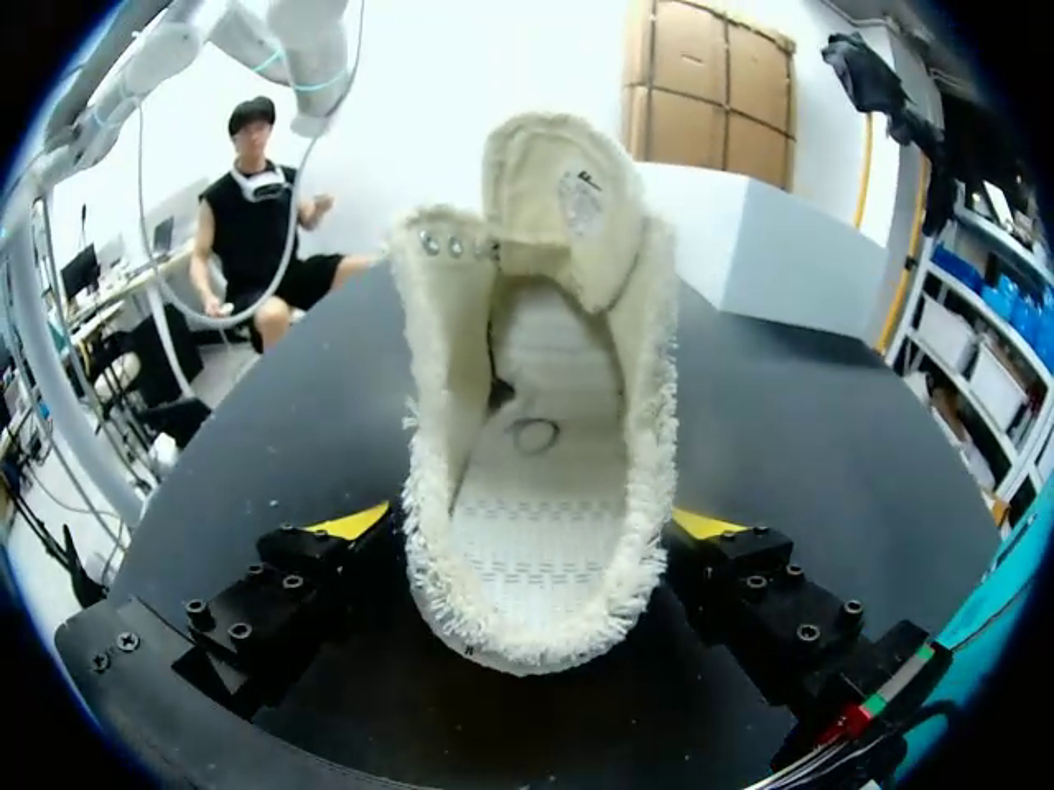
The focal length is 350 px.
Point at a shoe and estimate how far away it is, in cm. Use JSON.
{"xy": [521, 445], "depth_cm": 14.3}
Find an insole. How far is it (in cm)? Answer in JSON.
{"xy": [539, 509], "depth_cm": 11.7}
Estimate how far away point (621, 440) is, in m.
0.147
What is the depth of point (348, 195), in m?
1.283
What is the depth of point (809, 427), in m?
0.173
